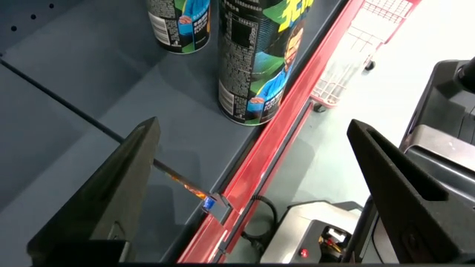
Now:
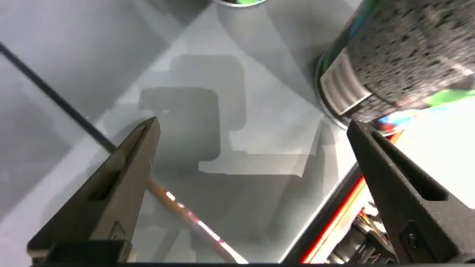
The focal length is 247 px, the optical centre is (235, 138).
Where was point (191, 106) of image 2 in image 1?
[158, 108]
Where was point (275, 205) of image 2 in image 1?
[213, 155]
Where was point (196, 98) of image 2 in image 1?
[160, 103]
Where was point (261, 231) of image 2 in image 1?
[205, 170]
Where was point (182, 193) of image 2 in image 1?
[154, 155]
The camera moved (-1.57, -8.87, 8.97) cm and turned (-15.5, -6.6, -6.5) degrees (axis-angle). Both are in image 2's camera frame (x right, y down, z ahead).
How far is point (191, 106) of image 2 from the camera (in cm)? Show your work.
In image 1: (158, 108)
Lens distortion: small
Corrected for the turn = (158, 108) rotated by (15.5, 6.6, 6.5) degrees = (192, 30)
Shift in y = 30 - 106 = -76 px
Pixels from centre = 30 - 138 = -108 px
Depth = (focal length × move down - pixels from centre × move ahead) / shift = (247 × (-8.87) - (-108) × 8.97) / (-76) = (-2190.89 - (-968.76)) / (-76) = -1222.13 / (-76) = 16.1 cm
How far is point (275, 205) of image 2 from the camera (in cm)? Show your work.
In image 1: (213, 155)
Lens distortion: small
Corrected for the turn = (213, 155) rotated by (15.5, 6.6, 6.5) degrees = (244, 87)
Shift in y = 87 - 205 = -118 px
Pixels from centre = 87 - 138 = -51 px
Depth = (focal length × move down - pixels from centre × move ahead) / shift = (247 × (-8.87) - (-51) × 8.97) / (-118) = (-2190.89 - (-457.47)) / (-118) = -1733.42 / (-118) = 14.7 cm
